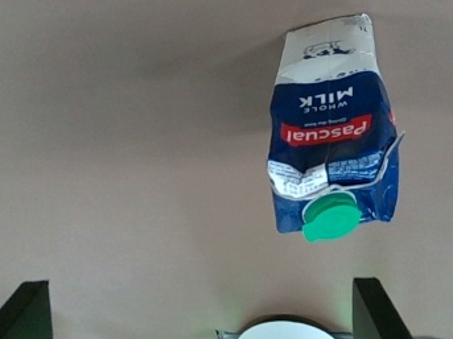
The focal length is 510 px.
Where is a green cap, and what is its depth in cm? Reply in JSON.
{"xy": [330, 216], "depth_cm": 28.9}
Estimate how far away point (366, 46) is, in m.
0.380
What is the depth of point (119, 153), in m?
0.552
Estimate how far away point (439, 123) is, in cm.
47.9
